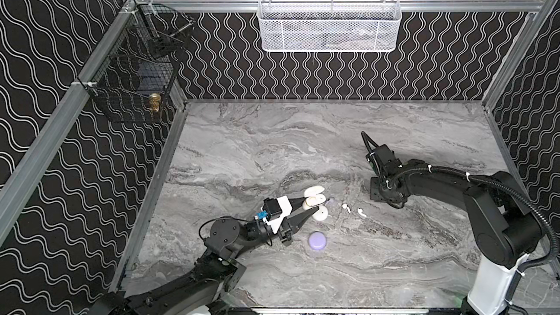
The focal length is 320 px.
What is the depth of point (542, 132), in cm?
95.7
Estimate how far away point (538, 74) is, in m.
0.98
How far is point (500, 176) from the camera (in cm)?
53.9
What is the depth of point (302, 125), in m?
1.16
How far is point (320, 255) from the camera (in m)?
0.87
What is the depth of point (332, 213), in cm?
94.6
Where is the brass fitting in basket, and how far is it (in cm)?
(154, 98), 82.6 cm
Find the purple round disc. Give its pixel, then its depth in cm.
(317, 240), 88.5 cm
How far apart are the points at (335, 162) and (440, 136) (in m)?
0.39
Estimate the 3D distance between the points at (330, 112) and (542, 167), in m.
0.69
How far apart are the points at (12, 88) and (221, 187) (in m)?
0.55
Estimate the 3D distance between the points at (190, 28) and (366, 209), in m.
0.74
